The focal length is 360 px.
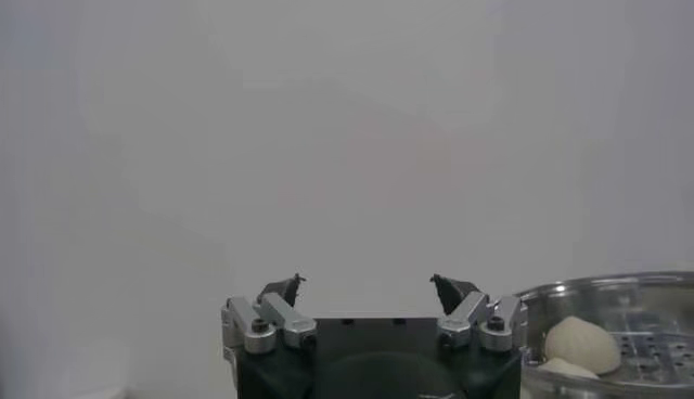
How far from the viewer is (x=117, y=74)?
25.86 inches

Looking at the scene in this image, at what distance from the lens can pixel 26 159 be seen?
0.659 meters

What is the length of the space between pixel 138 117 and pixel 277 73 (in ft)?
0.893

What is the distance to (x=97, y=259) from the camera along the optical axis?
26.13 inches

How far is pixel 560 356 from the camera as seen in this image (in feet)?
1.314

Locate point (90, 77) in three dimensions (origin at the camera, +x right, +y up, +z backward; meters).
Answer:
(-0.481, 0.229, -0.657)

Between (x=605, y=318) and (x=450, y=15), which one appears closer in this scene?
(x=605, y=318)

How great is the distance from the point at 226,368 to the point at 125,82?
0.563m

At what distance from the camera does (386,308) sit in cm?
65.6

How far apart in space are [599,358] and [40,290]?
2.942 ft

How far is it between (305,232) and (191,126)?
0.289 metres

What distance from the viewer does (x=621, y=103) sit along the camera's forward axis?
64.4cm

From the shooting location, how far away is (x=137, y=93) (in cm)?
65.8

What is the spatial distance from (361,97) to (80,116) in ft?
1.722

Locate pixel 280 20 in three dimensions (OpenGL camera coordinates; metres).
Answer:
(-0.126, 0.333, -0.654)

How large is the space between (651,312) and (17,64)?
1.075 meters

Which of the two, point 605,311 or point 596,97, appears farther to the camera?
point 596,97

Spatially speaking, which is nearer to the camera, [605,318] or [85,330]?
[605,318]

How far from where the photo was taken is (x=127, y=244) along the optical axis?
66.3 centimetres

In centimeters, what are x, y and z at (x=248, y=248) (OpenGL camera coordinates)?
(-18.6, -8.9, -66.2)

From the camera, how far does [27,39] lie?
654 millimetres
